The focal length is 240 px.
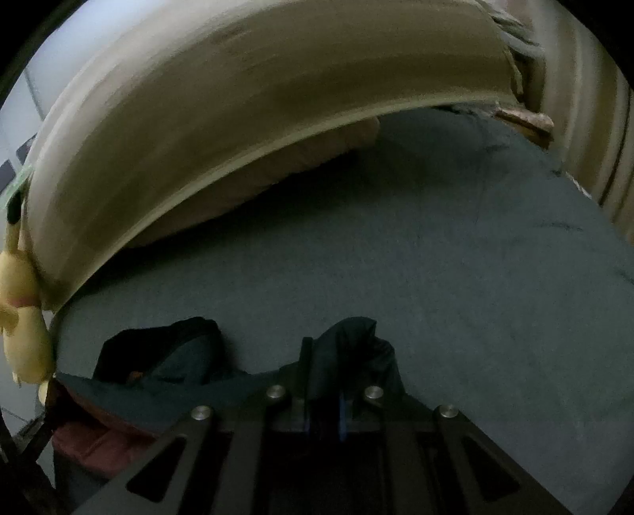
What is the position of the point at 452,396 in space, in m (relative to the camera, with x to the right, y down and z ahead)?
(0.107, 0.097, 0.165)

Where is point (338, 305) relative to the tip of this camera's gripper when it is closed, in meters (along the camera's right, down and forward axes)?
(0.016, -0.010, 0.107)

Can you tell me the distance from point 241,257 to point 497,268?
0.305m

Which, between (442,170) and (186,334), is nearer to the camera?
(186,334)

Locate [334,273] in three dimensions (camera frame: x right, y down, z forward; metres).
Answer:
(0.014, -0.006, 0.260)

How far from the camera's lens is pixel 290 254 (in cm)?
28.7

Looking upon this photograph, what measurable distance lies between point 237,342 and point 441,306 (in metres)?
0.202

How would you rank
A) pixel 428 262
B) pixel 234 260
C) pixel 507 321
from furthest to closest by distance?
pixel 234 260
pixel 428 262
pixel 507 321

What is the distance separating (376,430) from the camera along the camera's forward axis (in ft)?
0.210

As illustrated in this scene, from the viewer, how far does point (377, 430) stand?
6.4 cm

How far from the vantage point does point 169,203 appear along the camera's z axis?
0.894 ft

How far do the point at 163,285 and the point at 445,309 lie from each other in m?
0.358

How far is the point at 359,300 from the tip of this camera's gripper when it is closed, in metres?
0.113

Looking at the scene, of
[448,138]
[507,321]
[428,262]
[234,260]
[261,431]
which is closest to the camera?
[261,431]

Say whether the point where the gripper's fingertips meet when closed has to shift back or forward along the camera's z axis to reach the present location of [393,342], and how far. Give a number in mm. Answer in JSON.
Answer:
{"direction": "forward", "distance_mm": 75}

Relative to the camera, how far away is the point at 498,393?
15.3cm

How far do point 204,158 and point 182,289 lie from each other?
0.170 metres

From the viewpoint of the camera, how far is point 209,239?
0.338 m

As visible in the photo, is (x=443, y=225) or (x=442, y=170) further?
(x=442, y=170)

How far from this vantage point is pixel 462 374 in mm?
173

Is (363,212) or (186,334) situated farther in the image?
(363,212)

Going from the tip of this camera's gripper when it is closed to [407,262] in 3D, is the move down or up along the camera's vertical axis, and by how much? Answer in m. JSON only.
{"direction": "up", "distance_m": 0.053}

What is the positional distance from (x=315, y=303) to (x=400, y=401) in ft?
0.566

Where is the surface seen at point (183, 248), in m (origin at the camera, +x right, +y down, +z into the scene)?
(-0.214, -0.046, 0.342)

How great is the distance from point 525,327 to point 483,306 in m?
0.054

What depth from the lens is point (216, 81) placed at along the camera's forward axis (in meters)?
0.183

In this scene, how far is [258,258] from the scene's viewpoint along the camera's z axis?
294 millimetres
